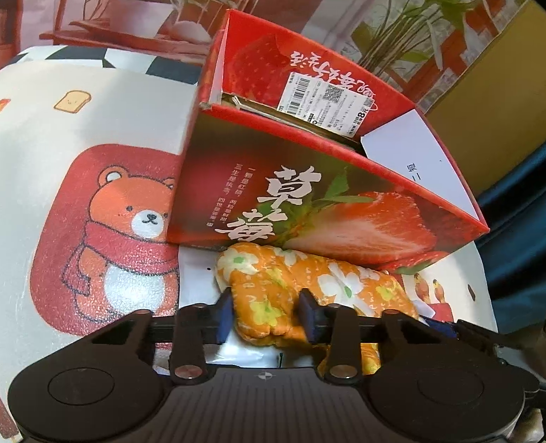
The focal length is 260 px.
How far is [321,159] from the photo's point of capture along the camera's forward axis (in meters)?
0.132

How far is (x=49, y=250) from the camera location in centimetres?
14.5

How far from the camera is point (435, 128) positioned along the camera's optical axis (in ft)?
1.942

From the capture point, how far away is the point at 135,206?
0.199 metres

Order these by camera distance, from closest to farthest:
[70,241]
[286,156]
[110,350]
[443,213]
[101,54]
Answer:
[110,350] < [286,156] < [70,241] < [443,213] < [101,54]

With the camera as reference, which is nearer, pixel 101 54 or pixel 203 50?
pixel 101 54

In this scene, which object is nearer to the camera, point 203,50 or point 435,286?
point 435,286

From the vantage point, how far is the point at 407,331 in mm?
83

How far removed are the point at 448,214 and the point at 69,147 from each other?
1.143 feet

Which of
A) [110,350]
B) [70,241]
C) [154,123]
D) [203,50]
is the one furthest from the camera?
[203,50]

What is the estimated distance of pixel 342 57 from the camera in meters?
0.280

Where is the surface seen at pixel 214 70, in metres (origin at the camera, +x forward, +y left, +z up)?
(0.124, 0.031, 0.082)

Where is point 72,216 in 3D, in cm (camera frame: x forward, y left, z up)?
(16.7, 16.0, 0.6)

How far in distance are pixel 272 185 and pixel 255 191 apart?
0.011m

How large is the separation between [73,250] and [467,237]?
1.201 ft

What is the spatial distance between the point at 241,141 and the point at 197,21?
47.3 cm

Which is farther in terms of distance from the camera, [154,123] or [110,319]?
[154,123]

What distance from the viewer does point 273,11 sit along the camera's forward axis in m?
0.393

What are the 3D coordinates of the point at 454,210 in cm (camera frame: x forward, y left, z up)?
(18.0, -15.0, 1.1)

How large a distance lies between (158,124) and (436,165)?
0.342 metres

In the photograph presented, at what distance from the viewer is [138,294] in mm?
166

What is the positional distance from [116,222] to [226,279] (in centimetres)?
10.3

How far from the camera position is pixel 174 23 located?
388 millimetres
